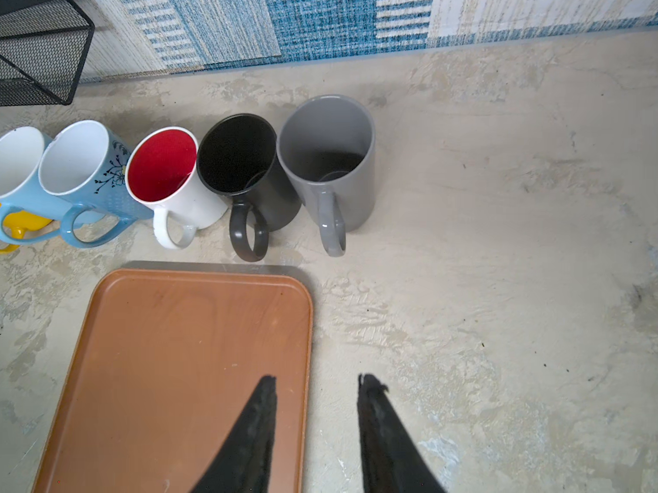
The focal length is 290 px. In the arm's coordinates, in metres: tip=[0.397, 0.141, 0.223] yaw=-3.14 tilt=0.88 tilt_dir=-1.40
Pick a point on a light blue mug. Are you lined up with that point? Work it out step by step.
Light blue mug: pixel (85, 157)
Going straight down, the gripper lands at: (356, 372)
Error right in the picture ≈ -0.290 m
Error up in the picture ≈ 0.212 m
Picture right, in the arm's axes = (cos(yaw), sin(yaw)) = (cos(-3.14), sin(-3.14)) = (-1.000, -0.002)
Picture up, in the arm's axes = (-sin(yaw), cos(yaw)) = (0.002, -1.000)
Move = error right × picture right + error up × picture up = -0.290 × (-1.000, -0.002) + 0.212 × (0.002, -1.000) = (0.290, -0.211) m
Goal = tip + move = (0.397, 0.141) + (0.290, -0.211) = (0.687, -0.070) m
Length of the move = √(0.290² + (-0.211)²) = 0.359 m
Lined up (within 0.02 m)? 0.359 ≥ 0.02, so no
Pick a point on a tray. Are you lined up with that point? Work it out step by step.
Tray: pixel (184, 336)
Going straight down, the gripper lands at: (356, 372)
Error right in the picture ≈ -0.185 m
Error up in the picture ≈ 0.034 m
Picture right, in the arm's axes = (cos(yaw), sin(yaw)) = (cos(-3.14), sin(-3.14)) = (-1.000, -0.002)
Picture up, in the arm's axes = (-sin(yaw), cos(yaw)) = (0.002, -1.000)
Move = error right × picture right + error up × picture up = -0.185 × (-1.000, -0.002) + 0.034 × (0.002, -1.000) = (0.185, -0.034) m
Goal = tip + move = (0.397, 0.141) + (0.185, -0.034) = (0.582, 0.107) m
Length of the move = √(0.185² + (-0.034)²) = 0.188 m
Lined up (within 0.02 m)? 0.188 ≥ 0.02, so no
